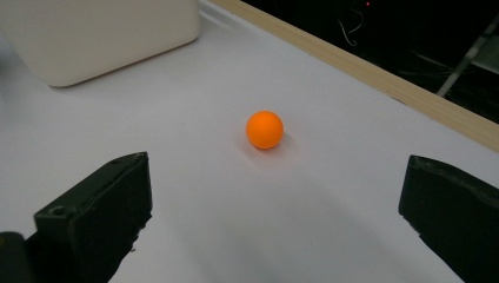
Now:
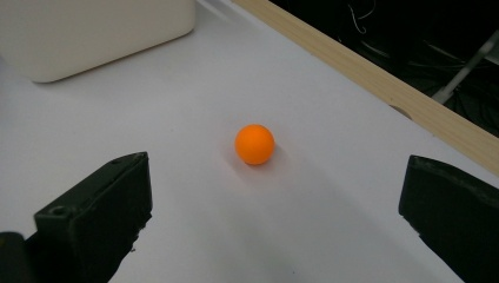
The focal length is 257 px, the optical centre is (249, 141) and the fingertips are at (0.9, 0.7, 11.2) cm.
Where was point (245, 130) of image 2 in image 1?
[255, 117]
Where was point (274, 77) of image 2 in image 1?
[277, 75]
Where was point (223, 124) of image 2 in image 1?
[231, 117]
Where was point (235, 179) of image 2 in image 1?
[248, 164]
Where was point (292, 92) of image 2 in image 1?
[295, 87]
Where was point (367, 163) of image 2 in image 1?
[373, 147]
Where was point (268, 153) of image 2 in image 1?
[278, 137]
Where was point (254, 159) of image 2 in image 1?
[265, 144]
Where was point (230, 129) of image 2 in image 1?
[238, 120]
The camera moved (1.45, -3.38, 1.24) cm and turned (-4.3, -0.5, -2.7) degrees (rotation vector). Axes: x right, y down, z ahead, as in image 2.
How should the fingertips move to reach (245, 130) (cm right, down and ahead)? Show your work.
Same point in image 1: (255, 117)
Lens distortion: small
With the camera's turn undone = (255, 117) rotated by (4.3, 0.5, 2.7) degrees = (259, 98)
Disparity in y = 98 - 130 = -32 px
Pixels from centre = 98 - 141 = -43 px
Depth = (focal length * move down - pixels from centre * move ahead) / disparity = (257 * (-3.38) - (-43) * 1.24) / (-32) = (-868.66 - (-53.32)) / (-32) = -815.34 / (-32) = 25.5 cm
Right of the camera = (x - centre x) * depth / focal length = (245 - 249) * 25.5 / 257 = -0.4 cm
Down from the camera = (y - centre y) * depth / focal length = (130 - 141) * 25.5 / 257 = -1.1 cm
From the fingertips = (right, down, depth) - fingertips = (-0.4, -1.1, 25.5) - (0.9, 0.7, 11.2) = (-1.3, -1.8, 14.3) cm
Would closing now pinch that exact spot? no
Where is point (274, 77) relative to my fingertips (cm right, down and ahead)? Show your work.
Same point in image 1: (277, 75)
Lens distortion: small
With the camera's turn undone = (277, 75) rotated by (4.3, 0.5, 2.7) degrees = (284, 55)
Disparity in y = 55 - 77 = -22 px
Pixels from centre = 55 - 141 = -86 px
Depth = (focal length * move down - pixels from centre * move ahead) / disparity = (257 * (-3.38) - (-86) * 1.24) / (-22) = (-868.66 - (-106.64)) / (-22) = -762.02 / (-22) = 34.6 cm
Right of the camera ~ 3.5 cm
Down from the camera ~ -8.7 cm
From the fingertips = (right, down, depth) - fingertips = (3.5, -8.7, 34.6) - (0.9, 0.7, 11.2) = (2.6, -9.4, 23.4) cm
Would closing now pinch that exact spot? no
